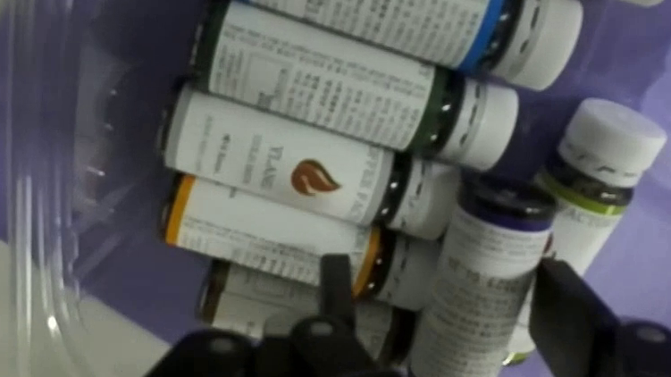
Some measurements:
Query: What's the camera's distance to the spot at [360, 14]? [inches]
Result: 5.5in
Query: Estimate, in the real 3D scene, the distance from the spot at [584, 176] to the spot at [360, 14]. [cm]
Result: 6.7cm
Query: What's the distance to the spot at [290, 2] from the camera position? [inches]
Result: 5.5in
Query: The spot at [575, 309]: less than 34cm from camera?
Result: Yes
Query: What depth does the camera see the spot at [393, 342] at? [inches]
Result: 7.0in
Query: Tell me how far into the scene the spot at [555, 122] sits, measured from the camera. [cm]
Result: 17.3cm
